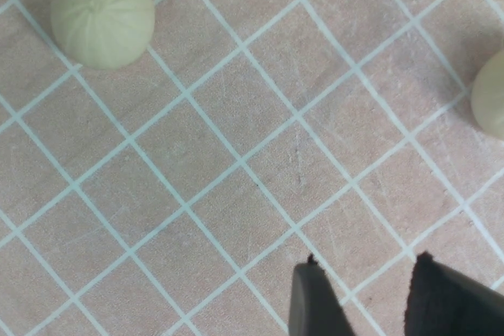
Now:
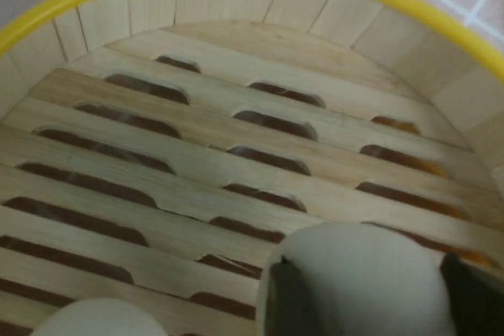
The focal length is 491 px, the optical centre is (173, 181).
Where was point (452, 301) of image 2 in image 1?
on the gripper
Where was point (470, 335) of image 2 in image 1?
on the gripper
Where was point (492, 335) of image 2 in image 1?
on the gripper
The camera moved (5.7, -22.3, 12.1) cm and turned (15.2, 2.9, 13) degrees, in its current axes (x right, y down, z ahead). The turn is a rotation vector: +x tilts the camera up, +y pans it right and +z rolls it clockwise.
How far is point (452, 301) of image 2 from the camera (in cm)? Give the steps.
Same point in image 1: it moves with the camera, so can't triangulate
Depth by eye: about 9.6 cm
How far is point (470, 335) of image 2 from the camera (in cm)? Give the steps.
Same point in image 1: it moves with the camera, so can't triangulate
Depth by eye: about 9.0 cm
